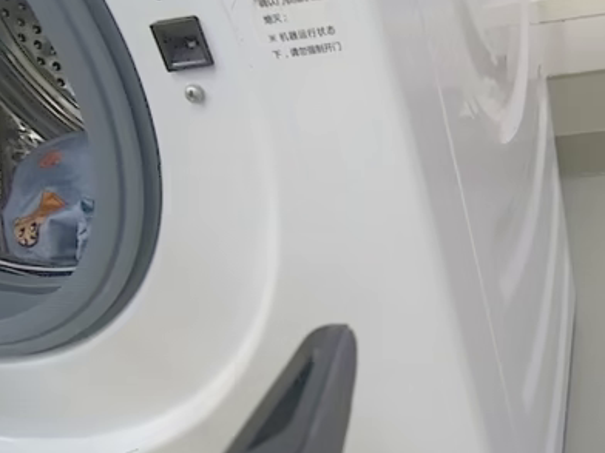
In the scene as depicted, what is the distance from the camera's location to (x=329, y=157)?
1.049 ft

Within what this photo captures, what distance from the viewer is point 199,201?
0.381 m

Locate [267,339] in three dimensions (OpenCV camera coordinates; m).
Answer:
(-0.016, 0.056, 0.387)

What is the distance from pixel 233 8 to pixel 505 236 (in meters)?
0.222

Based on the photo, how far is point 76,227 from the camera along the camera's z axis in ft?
1.810

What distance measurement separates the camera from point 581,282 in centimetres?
84.8

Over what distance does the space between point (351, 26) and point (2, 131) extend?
1.782 ft

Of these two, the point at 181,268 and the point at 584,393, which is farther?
the point at 584,393

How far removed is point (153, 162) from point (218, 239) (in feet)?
0.155

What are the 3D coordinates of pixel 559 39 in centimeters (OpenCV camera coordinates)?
(37.1, -27.7, 106.0)

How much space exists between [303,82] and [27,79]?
0.530 meters

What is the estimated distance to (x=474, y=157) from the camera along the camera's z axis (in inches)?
15.18

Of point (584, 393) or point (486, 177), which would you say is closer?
point (486, 177)

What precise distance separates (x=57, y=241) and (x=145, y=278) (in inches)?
6.17

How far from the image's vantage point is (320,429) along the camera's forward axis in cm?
8.4

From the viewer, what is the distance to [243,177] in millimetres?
363

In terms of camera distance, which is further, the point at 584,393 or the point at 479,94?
the point at 584,393

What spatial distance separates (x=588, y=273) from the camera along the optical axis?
2.829ft

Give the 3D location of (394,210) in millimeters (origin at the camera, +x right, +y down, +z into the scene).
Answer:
(39, -7, 322)

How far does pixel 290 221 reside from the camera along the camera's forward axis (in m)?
0.344

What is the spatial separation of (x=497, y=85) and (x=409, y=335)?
18.0cm
